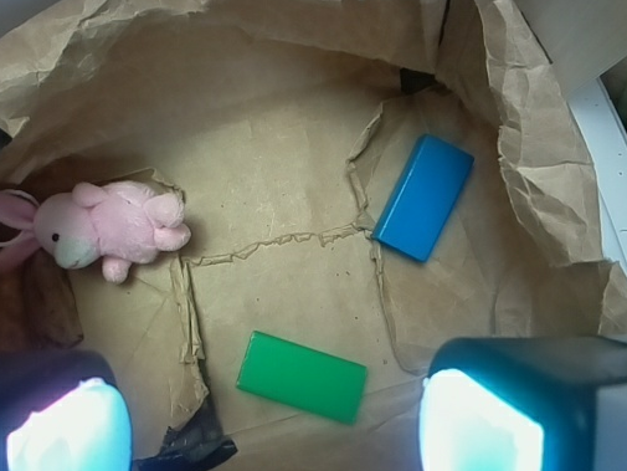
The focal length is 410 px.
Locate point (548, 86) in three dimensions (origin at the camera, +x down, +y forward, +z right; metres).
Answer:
(-0.047, 0.133, 0.075)

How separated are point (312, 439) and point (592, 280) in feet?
0.484

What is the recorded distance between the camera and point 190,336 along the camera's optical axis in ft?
0.678

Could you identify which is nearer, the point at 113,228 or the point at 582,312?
the point at 582,312

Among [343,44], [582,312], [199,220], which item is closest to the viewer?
[582,312]

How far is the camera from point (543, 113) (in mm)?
136

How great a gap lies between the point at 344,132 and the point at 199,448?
188 millimetres

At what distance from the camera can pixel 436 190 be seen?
0.724 feet

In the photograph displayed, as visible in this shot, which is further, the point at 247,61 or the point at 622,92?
the point at 622,92

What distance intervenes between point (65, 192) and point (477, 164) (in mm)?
227

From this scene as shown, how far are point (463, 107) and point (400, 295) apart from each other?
0.346 feet

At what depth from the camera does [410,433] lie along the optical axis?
0.217 meters

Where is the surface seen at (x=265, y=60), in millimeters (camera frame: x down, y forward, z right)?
(-94, 215, -25)

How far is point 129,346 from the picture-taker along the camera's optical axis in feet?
0.682

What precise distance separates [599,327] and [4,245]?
244 millimetres

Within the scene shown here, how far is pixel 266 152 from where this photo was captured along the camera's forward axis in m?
0.234

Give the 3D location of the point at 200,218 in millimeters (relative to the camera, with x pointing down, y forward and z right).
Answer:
(-10, 225, -63)

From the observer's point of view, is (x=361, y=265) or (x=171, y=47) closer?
(x=171, y=47)

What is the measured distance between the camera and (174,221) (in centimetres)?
18.9

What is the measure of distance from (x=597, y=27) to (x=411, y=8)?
5.18 inches

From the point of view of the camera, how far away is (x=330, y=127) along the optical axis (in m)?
0.239

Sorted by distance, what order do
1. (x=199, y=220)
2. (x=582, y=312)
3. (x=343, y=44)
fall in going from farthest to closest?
(x=199, y=220) > (x=343, y=44) > (x=582, y=312)

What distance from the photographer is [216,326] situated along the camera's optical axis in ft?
0.709
